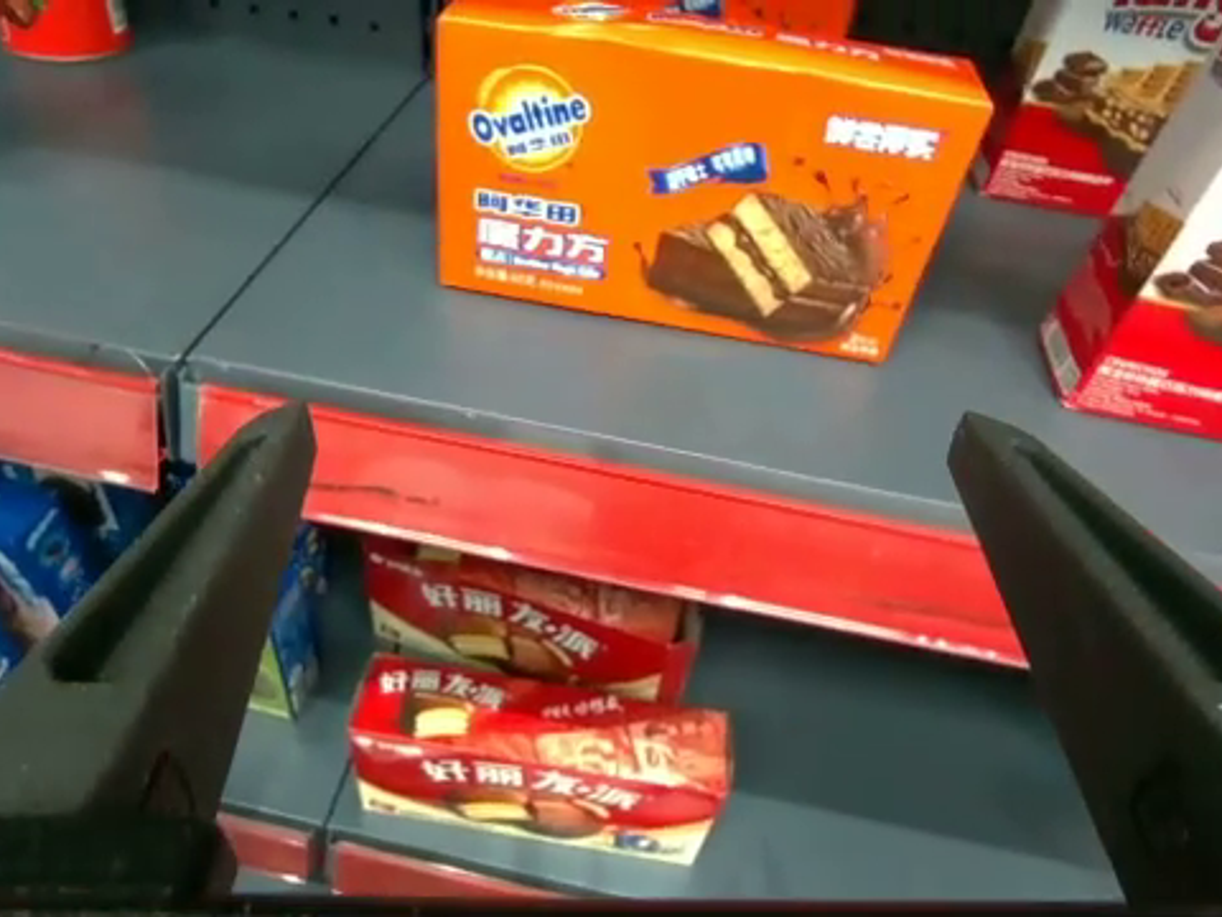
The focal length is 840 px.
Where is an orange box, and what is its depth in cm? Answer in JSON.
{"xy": [698, 179], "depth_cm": 29.1}
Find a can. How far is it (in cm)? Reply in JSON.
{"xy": [77, 39], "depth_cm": 45.6}
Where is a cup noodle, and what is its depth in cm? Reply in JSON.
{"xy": [1220, 332], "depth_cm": 29.8}
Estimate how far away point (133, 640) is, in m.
0.08
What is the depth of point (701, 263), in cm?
31.3
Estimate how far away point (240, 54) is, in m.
0.49
